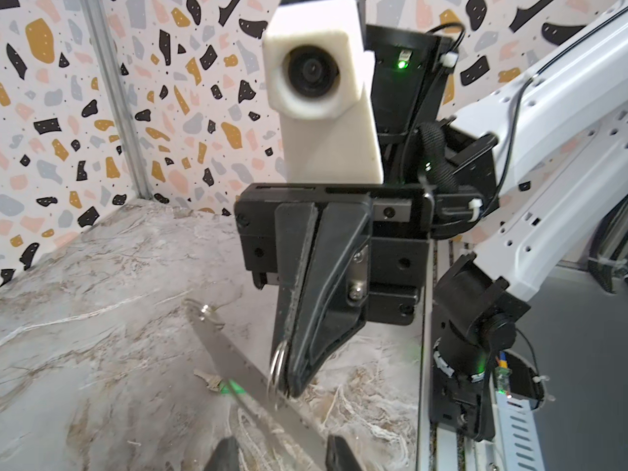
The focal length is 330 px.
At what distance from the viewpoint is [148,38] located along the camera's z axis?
2.282 feet

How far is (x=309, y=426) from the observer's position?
15.09 inches

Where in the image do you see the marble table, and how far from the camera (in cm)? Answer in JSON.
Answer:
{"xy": [22, 394], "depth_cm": 38.4}

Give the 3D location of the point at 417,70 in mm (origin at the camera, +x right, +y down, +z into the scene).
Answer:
(58, -87, 205)

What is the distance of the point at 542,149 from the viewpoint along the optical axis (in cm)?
28.6

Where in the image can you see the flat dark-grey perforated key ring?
(227,351)

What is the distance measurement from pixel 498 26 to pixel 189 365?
0.67 meters

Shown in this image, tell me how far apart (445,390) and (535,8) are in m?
0.53

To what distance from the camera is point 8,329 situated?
46.6 centimetres

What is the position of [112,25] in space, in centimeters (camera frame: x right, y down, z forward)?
(-42.3, -40.7, 69.9)

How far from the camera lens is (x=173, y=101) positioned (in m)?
0.75

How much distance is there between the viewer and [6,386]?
390 mm

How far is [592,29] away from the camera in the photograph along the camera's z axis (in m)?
0.31

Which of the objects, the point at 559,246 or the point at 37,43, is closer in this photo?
the point at 559,246

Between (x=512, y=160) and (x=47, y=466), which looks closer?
(x=512, y=160)

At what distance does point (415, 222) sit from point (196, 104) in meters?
0.70

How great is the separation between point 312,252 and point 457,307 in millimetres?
305

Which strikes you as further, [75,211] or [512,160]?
[75,211]

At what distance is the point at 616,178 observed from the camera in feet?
1.11

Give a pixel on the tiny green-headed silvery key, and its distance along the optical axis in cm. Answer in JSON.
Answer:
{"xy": [227, 386], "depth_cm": 41.6}
